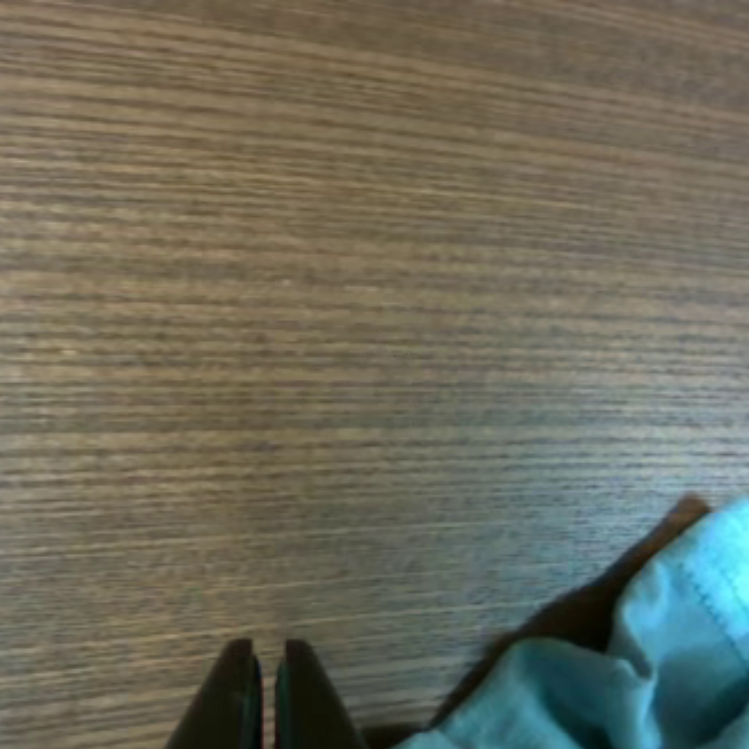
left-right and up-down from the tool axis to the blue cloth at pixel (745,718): 8.3 cm to the right, 3.2 cm down
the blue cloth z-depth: 12.9 cm
